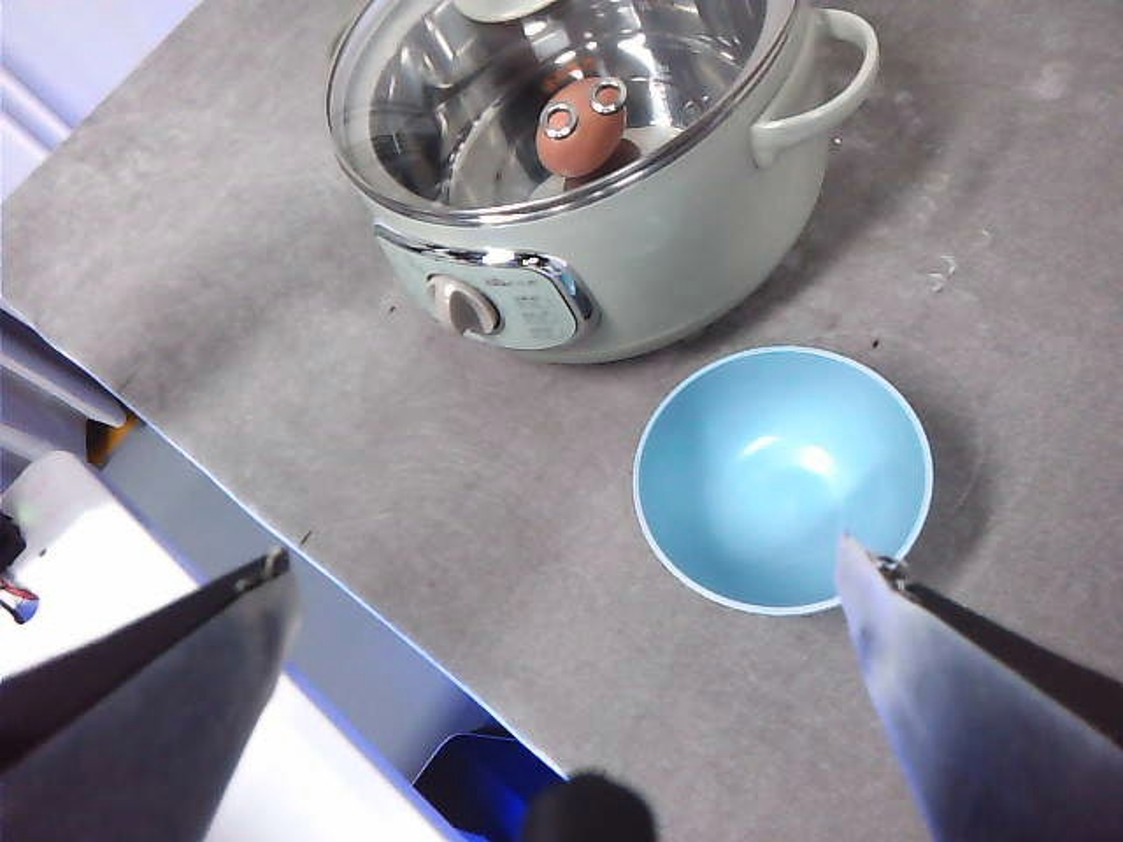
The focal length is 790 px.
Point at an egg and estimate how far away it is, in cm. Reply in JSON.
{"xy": [583, 121], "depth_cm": 41.9}
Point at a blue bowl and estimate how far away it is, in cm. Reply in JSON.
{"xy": [778, 451], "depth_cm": 37.7}
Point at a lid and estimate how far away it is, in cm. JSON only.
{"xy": [439, 92], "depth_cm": 45.5}
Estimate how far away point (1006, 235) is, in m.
0.40
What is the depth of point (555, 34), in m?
0.46
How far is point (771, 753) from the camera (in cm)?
33.2
